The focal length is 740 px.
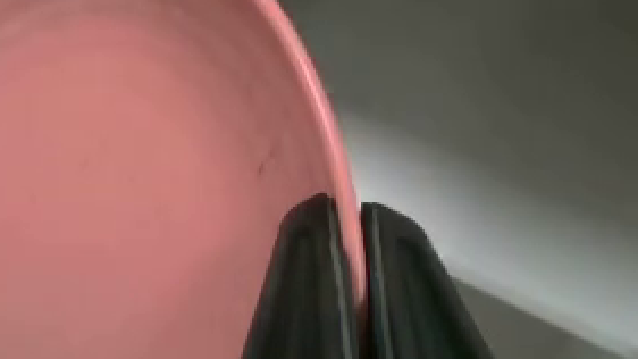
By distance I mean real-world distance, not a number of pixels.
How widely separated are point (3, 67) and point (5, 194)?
3.0 cm

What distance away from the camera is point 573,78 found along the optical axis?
62.0cm

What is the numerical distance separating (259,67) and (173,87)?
0.024m

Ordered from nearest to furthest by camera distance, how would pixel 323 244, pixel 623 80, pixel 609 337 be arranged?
pixel 323 244 → pixel 609 337 → pixel 623 80

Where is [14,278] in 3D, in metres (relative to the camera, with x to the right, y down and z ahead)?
(-0.073, 0.024, 0.173)

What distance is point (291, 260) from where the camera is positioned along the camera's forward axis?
0.352ft

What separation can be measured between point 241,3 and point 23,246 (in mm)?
81

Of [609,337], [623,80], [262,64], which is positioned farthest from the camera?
[623,80]

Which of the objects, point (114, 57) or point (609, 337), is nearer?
point (114, 57)

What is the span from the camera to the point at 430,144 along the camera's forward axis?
1.852 feet

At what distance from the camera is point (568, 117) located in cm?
59.5

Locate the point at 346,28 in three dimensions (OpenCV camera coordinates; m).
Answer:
(0.021, -0.124, 0.630)

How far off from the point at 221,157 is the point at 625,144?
0.501 meters

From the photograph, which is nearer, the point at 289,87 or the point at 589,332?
the point at 289,87

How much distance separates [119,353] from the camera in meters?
0.159

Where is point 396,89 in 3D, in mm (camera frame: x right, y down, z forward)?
(59, -69, 594)

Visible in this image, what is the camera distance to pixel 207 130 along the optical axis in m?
0.153

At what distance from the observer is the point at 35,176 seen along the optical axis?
0.173 m

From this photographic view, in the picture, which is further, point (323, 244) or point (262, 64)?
point (262, 64)

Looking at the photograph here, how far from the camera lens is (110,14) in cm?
16.2

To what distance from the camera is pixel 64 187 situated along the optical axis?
0.556ft

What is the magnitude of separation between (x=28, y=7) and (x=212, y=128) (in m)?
0.054

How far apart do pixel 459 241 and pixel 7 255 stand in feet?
1.243
